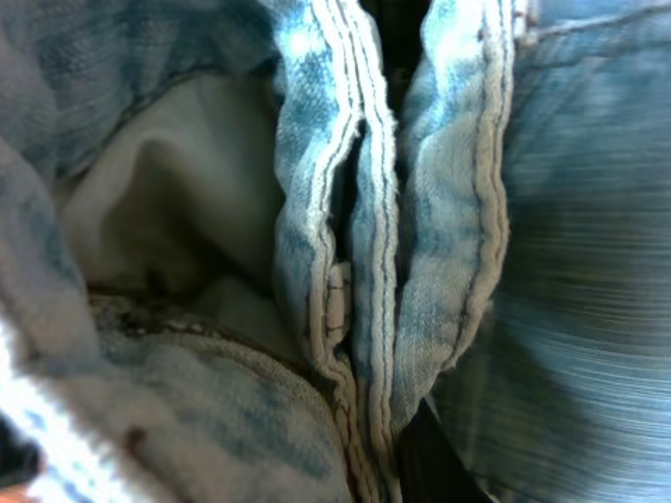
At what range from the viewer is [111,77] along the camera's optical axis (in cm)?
9.7

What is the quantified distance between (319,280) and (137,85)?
2.34 inches

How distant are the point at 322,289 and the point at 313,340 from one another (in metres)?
0.011

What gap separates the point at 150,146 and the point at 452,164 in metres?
0.067

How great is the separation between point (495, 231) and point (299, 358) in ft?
0.156

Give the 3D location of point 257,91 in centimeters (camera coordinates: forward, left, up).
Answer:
(10.9, 1.8, 3.8)

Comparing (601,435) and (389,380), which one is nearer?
(389,380)

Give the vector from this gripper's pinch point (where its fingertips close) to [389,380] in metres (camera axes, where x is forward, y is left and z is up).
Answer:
(-0.008, -0.006, 0.009)

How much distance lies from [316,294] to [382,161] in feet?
0.097

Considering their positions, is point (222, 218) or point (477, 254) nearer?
point (477, 254)

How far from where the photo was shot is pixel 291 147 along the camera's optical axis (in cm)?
9.6

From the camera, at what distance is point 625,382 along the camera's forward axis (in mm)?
111

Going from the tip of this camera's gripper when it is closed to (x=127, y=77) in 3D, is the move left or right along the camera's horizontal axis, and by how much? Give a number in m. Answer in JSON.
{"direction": "left", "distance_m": 0.049}

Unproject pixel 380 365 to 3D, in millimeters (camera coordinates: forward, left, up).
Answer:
(88, -9, -22)

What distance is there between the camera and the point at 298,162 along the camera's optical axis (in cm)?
9.4

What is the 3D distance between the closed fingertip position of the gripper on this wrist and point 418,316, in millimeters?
26

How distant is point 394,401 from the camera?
0.086m

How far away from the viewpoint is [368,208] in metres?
0.089

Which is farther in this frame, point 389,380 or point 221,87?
point 221,87

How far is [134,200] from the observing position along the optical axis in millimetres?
106

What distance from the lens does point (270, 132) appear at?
0.110 m

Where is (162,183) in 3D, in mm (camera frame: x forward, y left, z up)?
(107, 40, 16)

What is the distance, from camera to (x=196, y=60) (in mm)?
102
